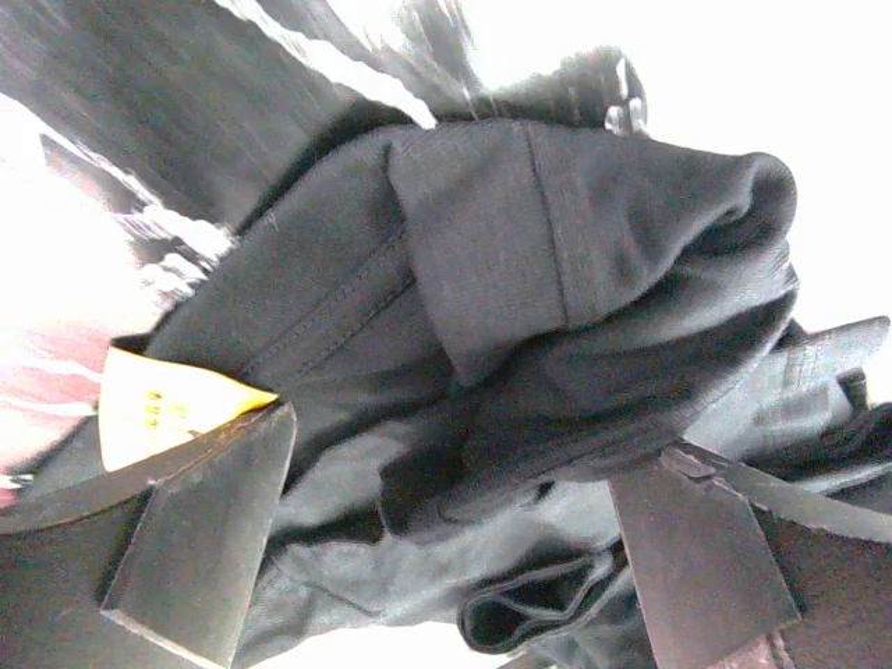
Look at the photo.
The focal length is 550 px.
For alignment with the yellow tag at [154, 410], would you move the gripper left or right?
left

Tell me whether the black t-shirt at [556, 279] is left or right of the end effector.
right

